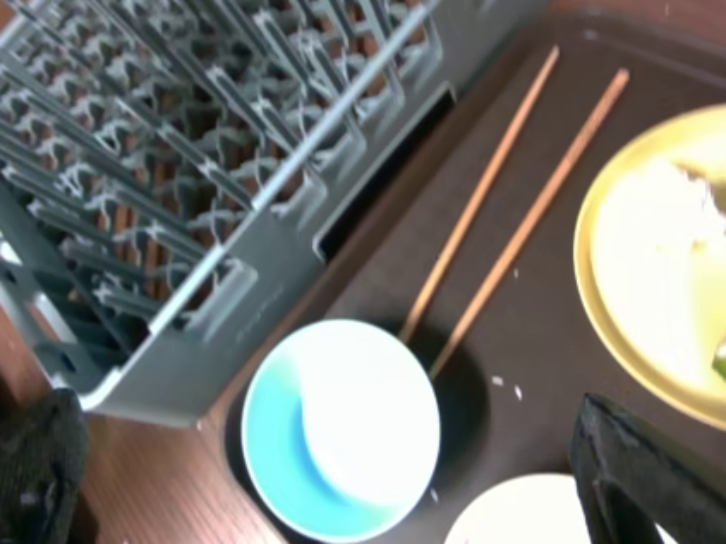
Question: Move the jaws to point at the blue bowl at 323,513: how far each way in cm?
Answer: Depth aside, aligning with the blue bowl at 323,513 needs a move of 0.1 cm to the right and 20.8 cm down.

Question: Do we move right or left to line up with the yellow plate at 666,301?
Answer: To grasp the yellow plate at 666,301, the jaws have to slide right.

Question: How far does the hand have to reach forward to get level with the yellow plate at 666,301 in cm?
Answer: Along the tool axis, the yellow plate at 666,301 sits beyond the tool tip by 19.9 cm.

Question: Give the along-axis distance from the fingertip plane to the blue bowl at 323,513. Answer in cm.
Answer: The along-axis distance from the fingertips to the blue bowl at 323,513 works out to 15.3 cm.

